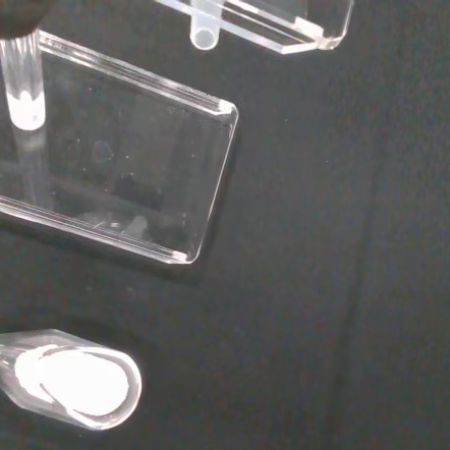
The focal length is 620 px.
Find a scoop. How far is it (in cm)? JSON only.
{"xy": [63, 377], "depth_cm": 27.3}
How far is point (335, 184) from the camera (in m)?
0.355
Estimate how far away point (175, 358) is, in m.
0.301
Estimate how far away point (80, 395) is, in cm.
27.5
